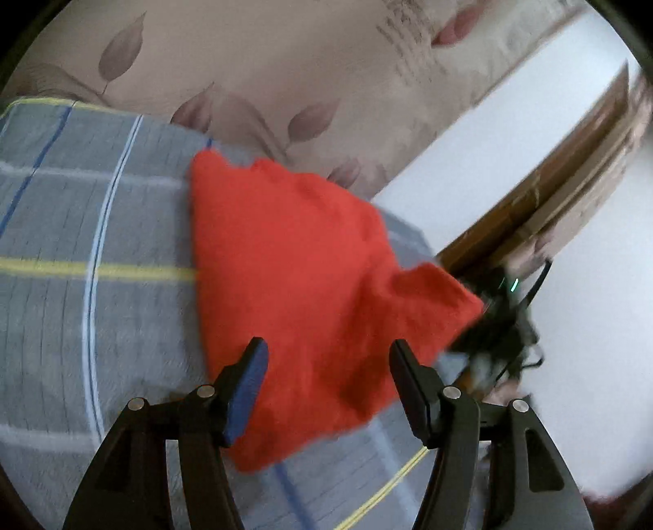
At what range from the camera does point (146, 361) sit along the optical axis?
11.5cm

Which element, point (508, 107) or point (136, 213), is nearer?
point (136, 213)

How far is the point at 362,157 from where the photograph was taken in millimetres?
401

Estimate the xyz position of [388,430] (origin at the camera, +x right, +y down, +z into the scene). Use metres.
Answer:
(0.059, 0.149, 0.204)

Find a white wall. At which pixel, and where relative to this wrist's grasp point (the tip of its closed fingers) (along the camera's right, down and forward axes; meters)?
(489, 134), offset (0.380, -0.365, 0.297)

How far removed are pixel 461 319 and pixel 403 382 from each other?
0.112 metres

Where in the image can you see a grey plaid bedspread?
(81, 318)

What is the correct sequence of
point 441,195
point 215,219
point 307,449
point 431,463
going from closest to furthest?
1. point 307,449
2. point 215,219
3. point 431,463
4. point 441,195

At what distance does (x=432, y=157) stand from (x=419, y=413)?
51.5 centimetres

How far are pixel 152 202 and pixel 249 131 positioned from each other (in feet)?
0.595

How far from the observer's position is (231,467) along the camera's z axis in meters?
0.109

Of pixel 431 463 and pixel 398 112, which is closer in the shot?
pixel 431 463

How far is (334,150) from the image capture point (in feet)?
1.197

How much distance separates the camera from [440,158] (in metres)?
0.459

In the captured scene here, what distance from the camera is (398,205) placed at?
1.826ft

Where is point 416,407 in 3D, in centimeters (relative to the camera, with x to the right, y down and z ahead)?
(3.1, 4.6, 7.5)

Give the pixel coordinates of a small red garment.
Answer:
[294,269]

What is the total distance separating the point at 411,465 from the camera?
191 mm

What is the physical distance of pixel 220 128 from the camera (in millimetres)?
271

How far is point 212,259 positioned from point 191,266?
0.032 meters
